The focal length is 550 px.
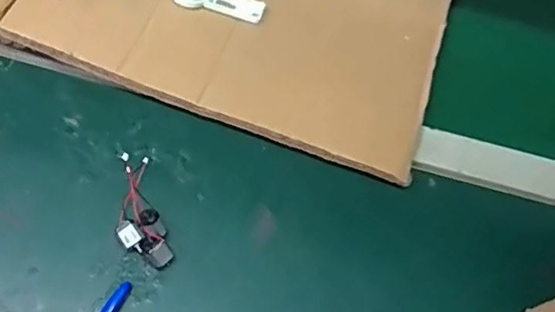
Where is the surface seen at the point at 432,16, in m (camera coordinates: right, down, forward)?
(0.144, -0.136, 0.619)

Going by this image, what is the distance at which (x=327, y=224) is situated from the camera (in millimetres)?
494

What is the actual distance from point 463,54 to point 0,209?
18.31 inches

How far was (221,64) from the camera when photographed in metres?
0.528

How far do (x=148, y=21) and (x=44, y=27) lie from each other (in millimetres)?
100

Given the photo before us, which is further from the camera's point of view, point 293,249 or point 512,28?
point 512,28

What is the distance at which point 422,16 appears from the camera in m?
0.615

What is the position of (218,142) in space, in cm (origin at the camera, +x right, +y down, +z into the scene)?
(-5.5, -1.2, 50.5)

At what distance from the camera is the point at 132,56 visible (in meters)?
0.506

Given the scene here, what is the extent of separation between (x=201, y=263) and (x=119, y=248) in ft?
0.230

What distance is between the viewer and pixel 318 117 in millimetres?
520

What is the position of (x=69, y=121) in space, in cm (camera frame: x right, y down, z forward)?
(-18.9, -3.3, 48.0)

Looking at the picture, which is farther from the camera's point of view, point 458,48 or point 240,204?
point 458,48

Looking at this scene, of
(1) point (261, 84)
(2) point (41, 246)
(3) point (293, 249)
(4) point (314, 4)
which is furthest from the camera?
(4) point (314, 4)

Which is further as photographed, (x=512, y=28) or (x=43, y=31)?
(x=512, y=28)

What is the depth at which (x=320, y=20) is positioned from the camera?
0.577m

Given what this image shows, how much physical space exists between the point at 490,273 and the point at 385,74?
0.198 m

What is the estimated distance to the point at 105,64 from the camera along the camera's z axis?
0.494 meters

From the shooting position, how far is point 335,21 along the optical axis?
582 millimetres

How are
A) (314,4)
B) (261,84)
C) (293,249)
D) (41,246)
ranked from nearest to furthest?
1. (41,246)
2. (293,249)
3. (261,84)
4. (314,4)

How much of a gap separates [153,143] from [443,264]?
0.871ft

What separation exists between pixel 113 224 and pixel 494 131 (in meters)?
0.364

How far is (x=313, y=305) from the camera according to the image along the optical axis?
1.498 ft
